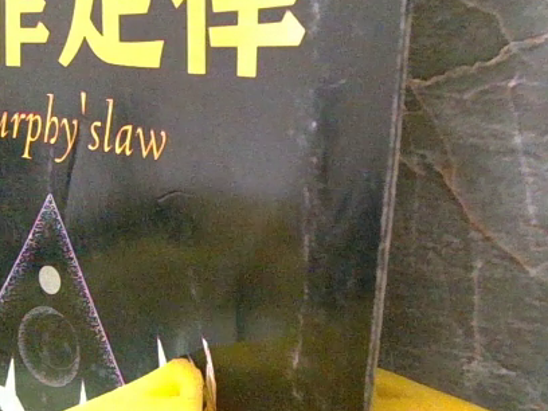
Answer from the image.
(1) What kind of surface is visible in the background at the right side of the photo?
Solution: The background is a dark grey, stone-like surface with veins running through it.
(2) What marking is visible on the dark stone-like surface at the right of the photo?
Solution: Brownish and pale veins
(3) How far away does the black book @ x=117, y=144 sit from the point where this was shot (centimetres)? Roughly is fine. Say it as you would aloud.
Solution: Nine centimetres.
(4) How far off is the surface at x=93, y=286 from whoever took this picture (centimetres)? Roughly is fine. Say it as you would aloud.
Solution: Ten centimetres.
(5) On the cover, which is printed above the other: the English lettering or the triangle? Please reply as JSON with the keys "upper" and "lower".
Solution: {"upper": "English lettering", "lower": "triangle"}
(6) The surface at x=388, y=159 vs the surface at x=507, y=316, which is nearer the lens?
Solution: The surface at x=388, y=159.
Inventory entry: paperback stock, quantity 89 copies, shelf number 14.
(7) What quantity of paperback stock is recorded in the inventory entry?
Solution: The recorded quantity is 89 copies.
